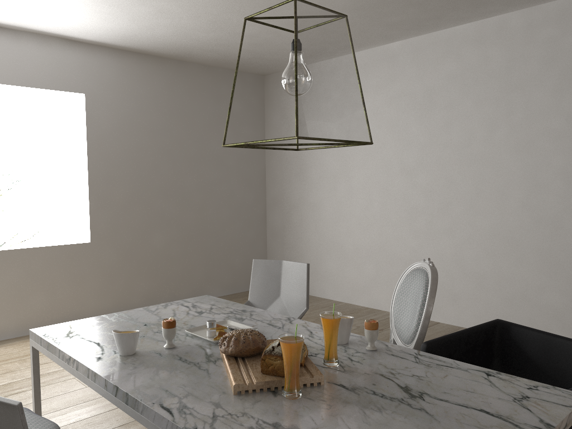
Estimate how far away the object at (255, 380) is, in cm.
156.0
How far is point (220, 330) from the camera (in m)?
1.920
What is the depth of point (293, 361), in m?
1.300
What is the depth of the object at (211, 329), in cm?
187.6
